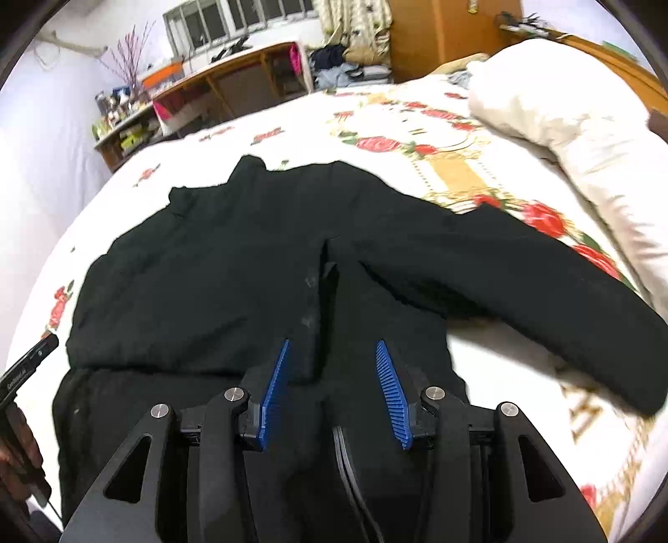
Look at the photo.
Seen from the camera, which is farther off, the surface at x=347, y=414 or the surface at x=282, y=62?
Answer: The surface at x=282, y=62
From where this photo was taken, how far away is the surface at x=296, y=356? Say it as you would aloud.
Answer: Eighteen centimetres
Give me the depth of the surface at x=174, y=220. Say it as you would aloud.
Answer: Thirty-four centimetres
In this picture, how far from the camera is the surface at x=235, y=419? Say it as you would aloud.
Answer: Six centimetres
What's the depth to the surface at x=494, y=132? Say it as you would aloud.
Answer: Forty-six centimetres
Checking: how far is the surface at x=350, y=341 from my camera right now? Say it as you would aloud.
Answer: Nineteen centimetres
Distance of the surface at x=282, y=62 relative to the surface at x=296, y=356? Say it as you would aloud.
Answer: One hundred sixty-five centimetres
